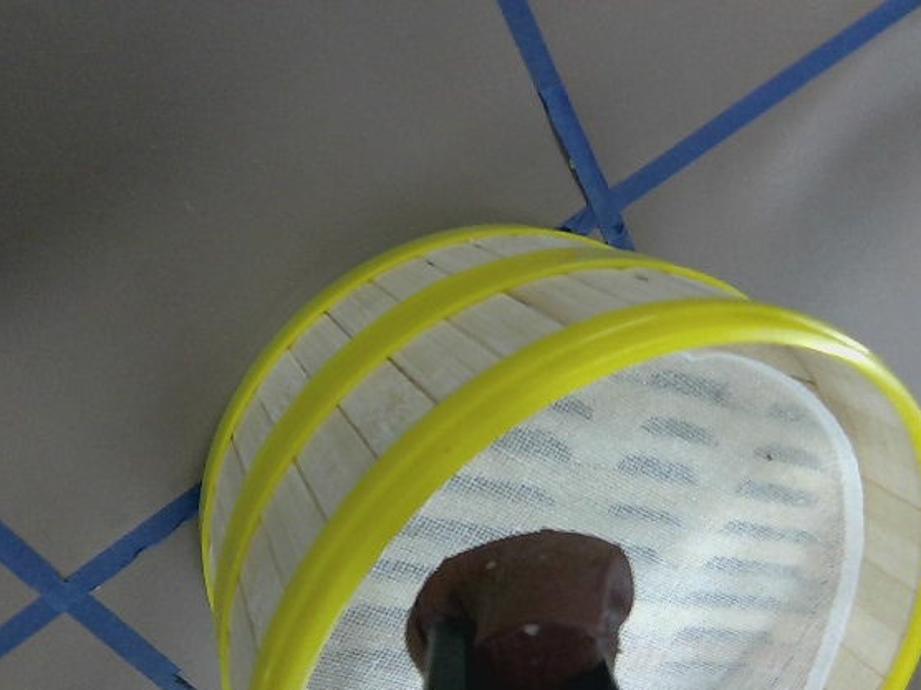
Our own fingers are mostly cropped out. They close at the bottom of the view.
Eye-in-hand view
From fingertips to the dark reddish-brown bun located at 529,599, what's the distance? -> 2.4 cm
